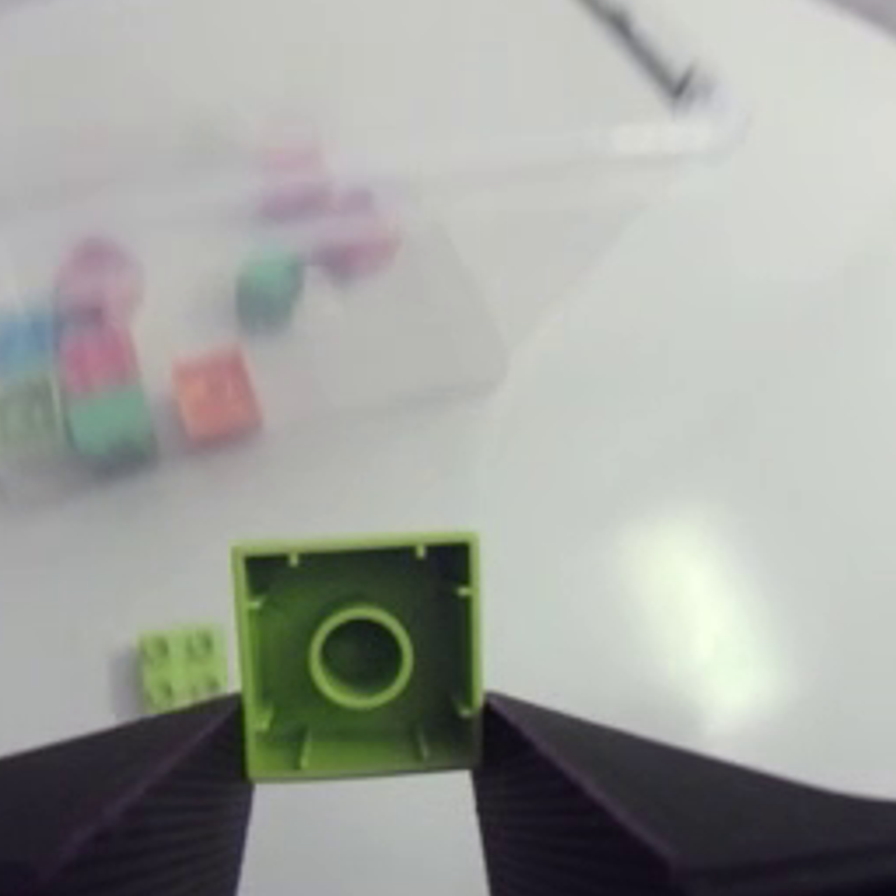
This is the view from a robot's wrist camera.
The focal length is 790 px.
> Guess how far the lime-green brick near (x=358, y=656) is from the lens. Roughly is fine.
About 11 centimeters from the camera.
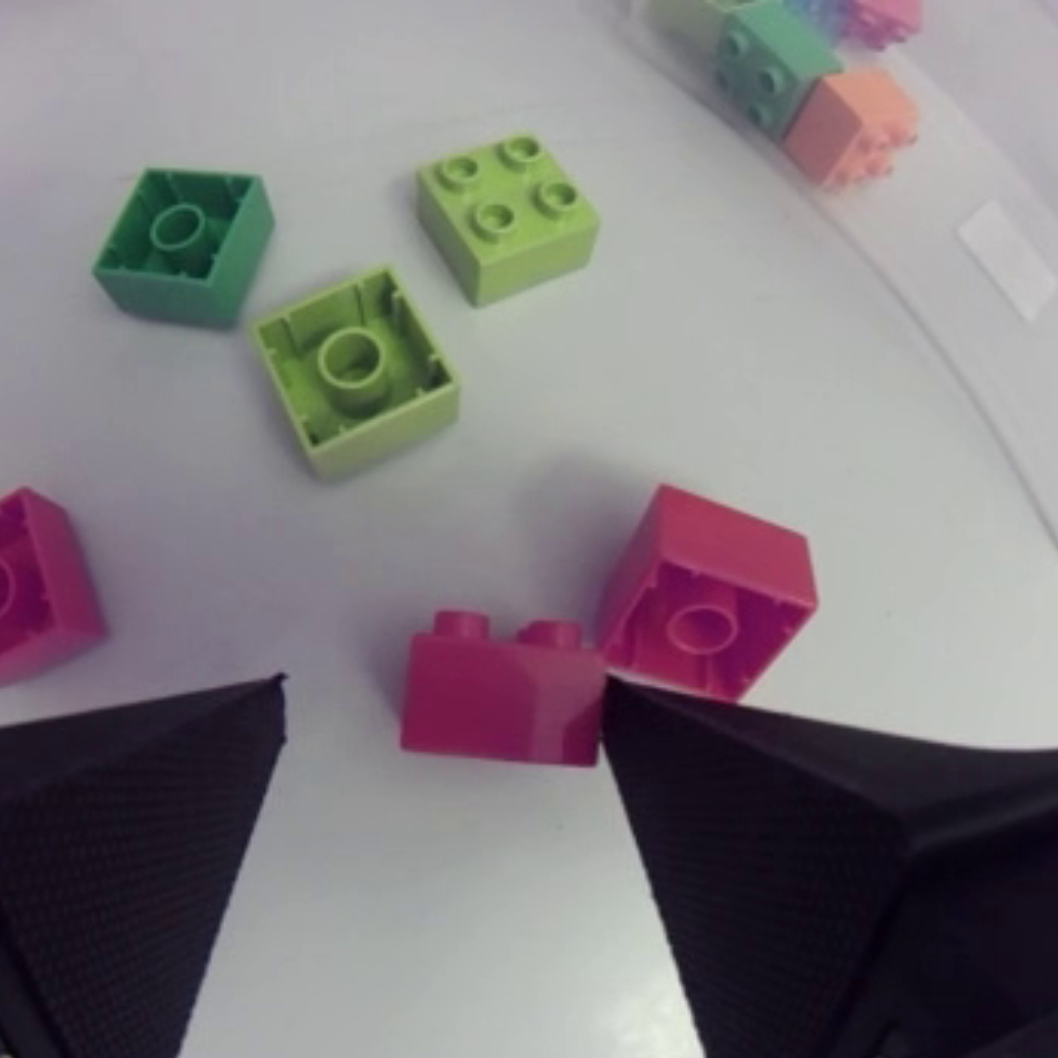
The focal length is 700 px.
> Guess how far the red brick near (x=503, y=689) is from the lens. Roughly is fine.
About 11 centimeters from the camera.
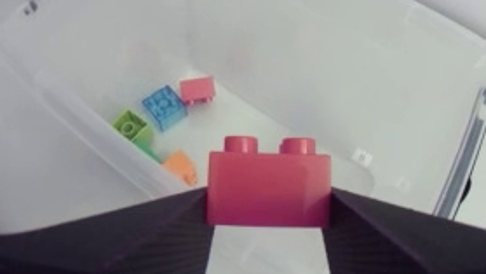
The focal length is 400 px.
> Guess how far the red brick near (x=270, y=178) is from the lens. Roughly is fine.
About 10 centimeters from the camera.
